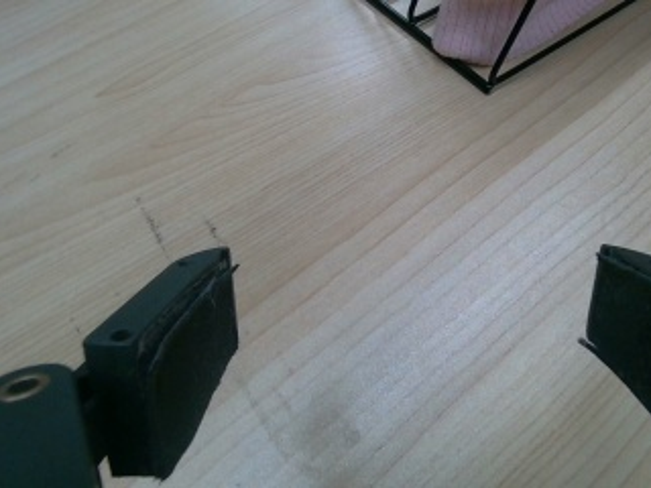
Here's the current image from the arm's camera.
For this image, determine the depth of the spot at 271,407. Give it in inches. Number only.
6
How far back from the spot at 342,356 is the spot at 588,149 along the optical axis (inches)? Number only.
1
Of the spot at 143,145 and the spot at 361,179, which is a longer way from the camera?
spot at 143,145
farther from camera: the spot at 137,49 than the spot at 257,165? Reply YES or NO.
YES
